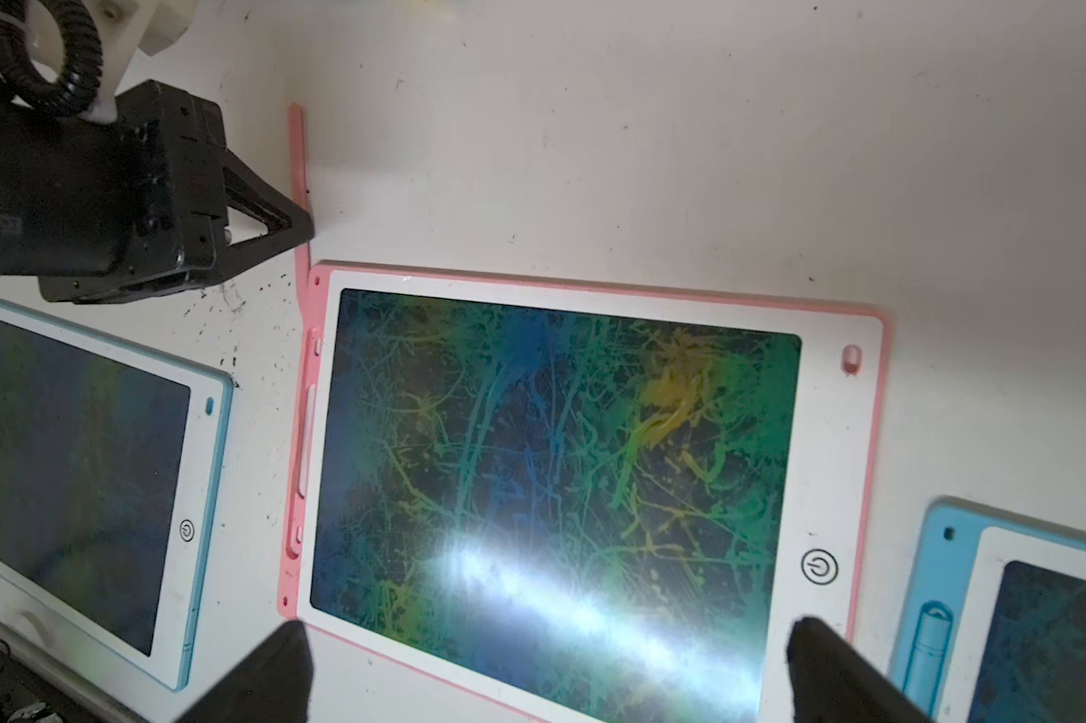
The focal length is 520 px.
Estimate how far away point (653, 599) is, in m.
0.23
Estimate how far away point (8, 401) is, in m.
0.40
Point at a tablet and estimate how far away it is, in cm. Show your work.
Location: (92, 431)
Opposite edges: (59, 642), (106, 336)
Size in pixels = √((106 − 59)² + (642 − 336)²) = 310 px
Real size ≈ 21.0 cm
Depth = focal length × real size ÷ size in pixels = 520 × 21.0 ÷ 310 = 35.2 cm
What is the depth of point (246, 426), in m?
0.31
